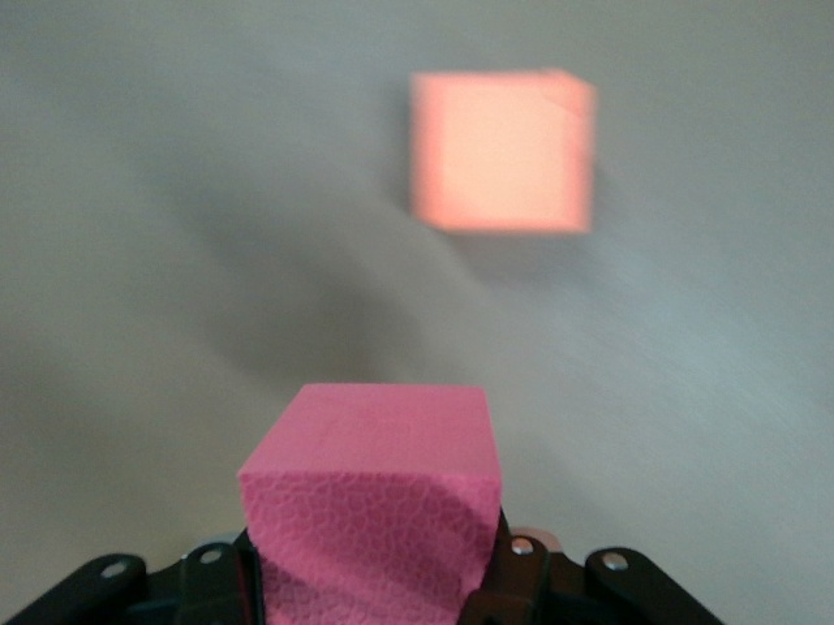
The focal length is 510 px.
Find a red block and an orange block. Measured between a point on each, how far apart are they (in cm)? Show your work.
Red block: at (372, 495), depth ≈ 11.5 cm
Orange block: at (504, 149), depth ≈ 20.8 cm
Gap across the image ≈ 11.9 cm
Depth gap = 20.8 − 11.5 = 9.3 cm
Total distance = √(gap across the image² + depth gap²) = √(11.9² + 9.3²) = 15.1 cm
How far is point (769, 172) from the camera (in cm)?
24.9
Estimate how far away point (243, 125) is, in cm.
27.6
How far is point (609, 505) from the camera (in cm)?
27.6
